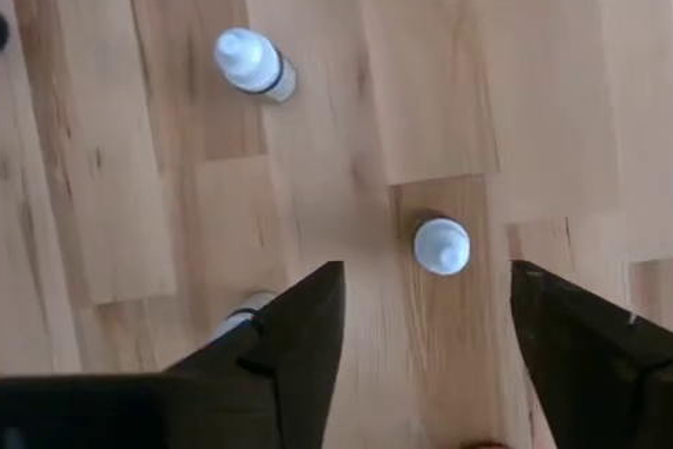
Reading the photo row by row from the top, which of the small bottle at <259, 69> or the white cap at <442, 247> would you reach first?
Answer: The small bottle.
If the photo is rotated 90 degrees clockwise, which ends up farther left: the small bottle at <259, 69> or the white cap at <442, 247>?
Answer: The white cap.
